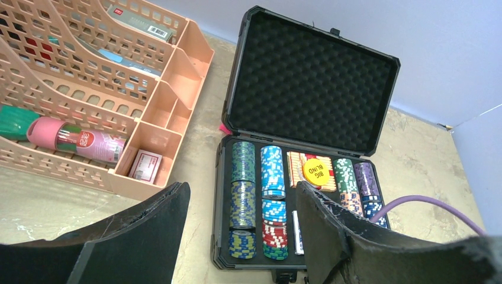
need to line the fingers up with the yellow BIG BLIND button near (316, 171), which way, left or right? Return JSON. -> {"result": "right"}
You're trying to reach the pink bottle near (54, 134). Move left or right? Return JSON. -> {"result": "left"}
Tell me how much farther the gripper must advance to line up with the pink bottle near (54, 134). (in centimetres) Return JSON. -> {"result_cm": 15.7}
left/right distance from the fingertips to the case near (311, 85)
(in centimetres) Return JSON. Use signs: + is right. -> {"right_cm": 11.5}
